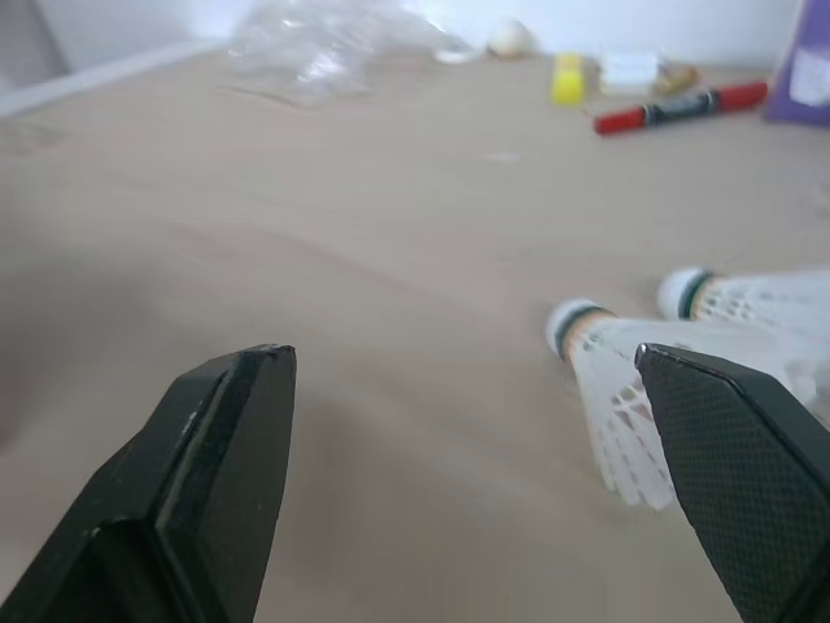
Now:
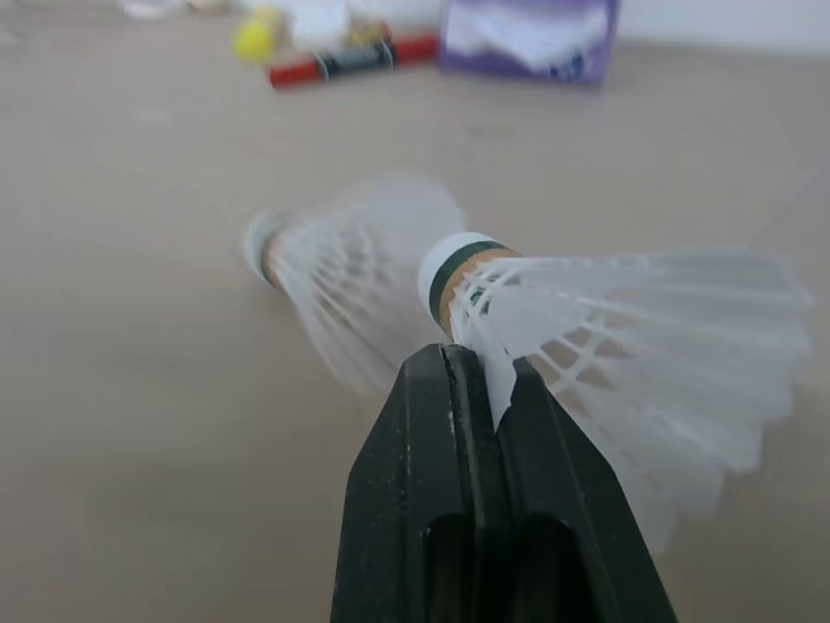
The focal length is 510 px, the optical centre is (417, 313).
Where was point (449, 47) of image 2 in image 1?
[794, 100]
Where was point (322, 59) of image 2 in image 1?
[648, 108]
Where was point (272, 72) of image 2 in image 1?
[598, 120]
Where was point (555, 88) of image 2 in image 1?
out of view
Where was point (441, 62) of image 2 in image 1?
[772, 112]
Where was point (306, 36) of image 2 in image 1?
[616, 85]
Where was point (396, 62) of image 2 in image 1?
[719, 110]
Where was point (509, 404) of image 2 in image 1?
on the gripper
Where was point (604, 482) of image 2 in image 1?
on the gripper
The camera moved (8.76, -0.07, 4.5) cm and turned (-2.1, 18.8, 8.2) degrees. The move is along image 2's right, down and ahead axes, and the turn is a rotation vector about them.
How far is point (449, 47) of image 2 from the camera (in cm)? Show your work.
Same point in image 1: (794, 100)
Lens distortion: small
Without the rotation = (794, 100) rotated by (2.1, -18.8, -8.2) degrees = (555, 78)
Disparity in x = 555 - 449 = 106 px
Pixels from centre = 555 - 417 = 138 px
Depth = (focal length * move right - pixels from centre * move ahead) / disparity = (510 * 8.76 - 138 * 4.5) / 106 = (4467.6 - 621) / 106 = 3846.6 / 106 = 36.3 cm
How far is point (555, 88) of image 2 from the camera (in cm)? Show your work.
Same point in image 1: out of view, so can't triangulate
Estimated depth ~ 37.1 cm
